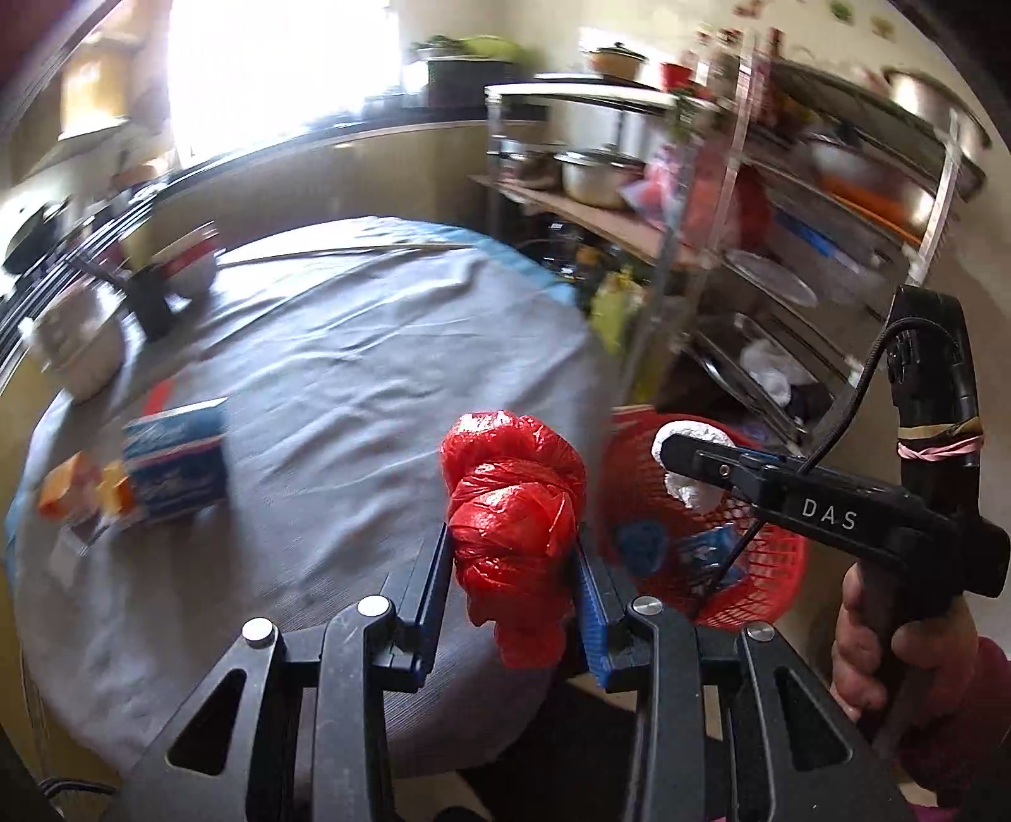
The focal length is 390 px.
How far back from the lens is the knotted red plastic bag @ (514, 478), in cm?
11.7 cm from the camera.
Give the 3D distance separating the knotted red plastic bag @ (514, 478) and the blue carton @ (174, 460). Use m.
Roughly 0.244 m in a straight line.
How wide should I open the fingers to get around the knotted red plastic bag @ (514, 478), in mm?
The knotted red plastic bag @ (514, 478): about 35 mm.
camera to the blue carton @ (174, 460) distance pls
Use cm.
The depth is 19.6 cm.
